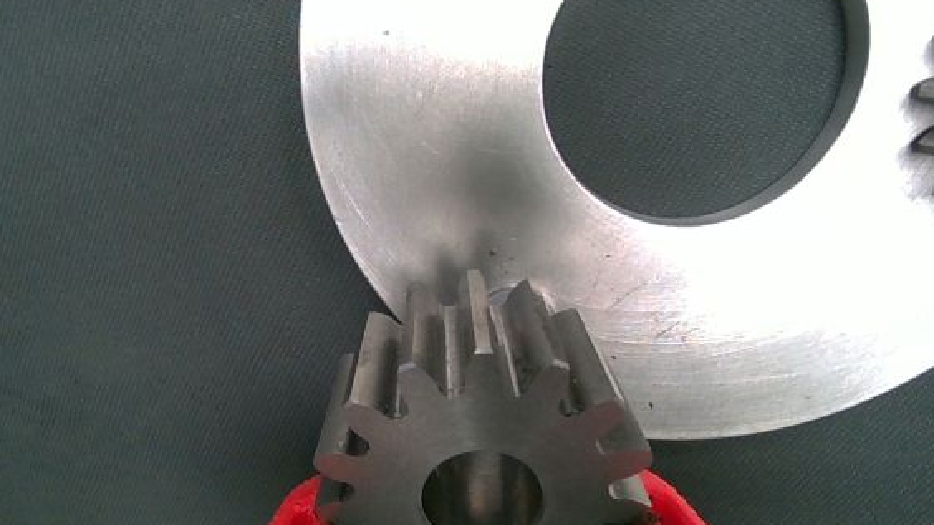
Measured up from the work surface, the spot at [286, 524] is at 2.4 in.
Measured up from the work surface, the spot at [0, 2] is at 0.0 in.
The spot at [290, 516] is 2.3 in above the work surface.
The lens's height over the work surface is 4.9 in.
